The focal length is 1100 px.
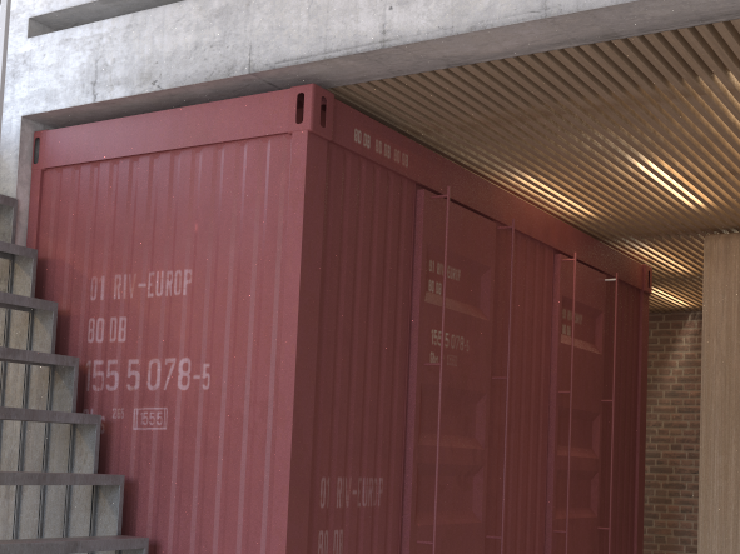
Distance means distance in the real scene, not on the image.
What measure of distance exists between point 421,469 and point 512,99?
6.62 feet

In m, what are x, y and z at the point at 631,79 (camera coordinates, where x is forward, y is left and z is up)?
(5.22, -1.23, 0.93)

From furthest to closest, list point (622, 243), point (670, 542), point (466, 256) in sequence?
point (670, 542) > point (622, 243) > point (466, 256)

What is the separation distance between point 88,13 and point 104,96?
0.61 m

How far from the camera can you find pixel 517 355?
278 inches

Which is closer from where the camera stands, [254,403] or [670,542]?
[254,403]

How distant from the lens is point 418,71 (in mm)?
5191

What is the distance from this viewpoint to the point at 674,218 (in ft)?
25.6

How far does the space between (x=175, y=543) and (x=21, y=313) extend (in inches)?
62.3

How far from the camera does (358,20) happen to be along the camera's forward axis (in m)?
5.03

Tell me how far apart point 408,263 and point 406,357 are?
51 centimetres

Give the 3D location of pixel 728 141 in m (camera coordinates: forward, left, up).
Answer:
(5.97, -1.94, 0.73)

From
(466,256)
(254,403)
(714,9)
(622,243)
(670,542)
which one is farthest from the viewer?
(670,542)

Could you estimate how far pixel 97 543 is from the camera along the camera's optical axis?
4960 millimetres

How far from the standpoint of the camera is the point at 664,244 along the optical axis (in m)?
8.72

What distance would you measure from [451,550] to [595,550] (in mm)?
2235

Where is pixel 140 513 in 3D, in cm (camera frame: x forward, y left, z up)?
(543, 114, -118)

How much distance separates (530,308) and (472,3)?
295 cm

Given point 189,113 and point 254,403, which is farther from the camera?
point 189,113

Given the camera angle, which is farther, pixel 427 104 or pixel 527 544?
pixel 527 544

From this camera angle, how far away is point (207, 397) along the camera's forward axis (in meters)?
5.32

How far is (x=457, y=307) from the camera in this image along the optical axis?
20.9 feet

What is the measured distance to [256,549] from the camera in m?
5.01
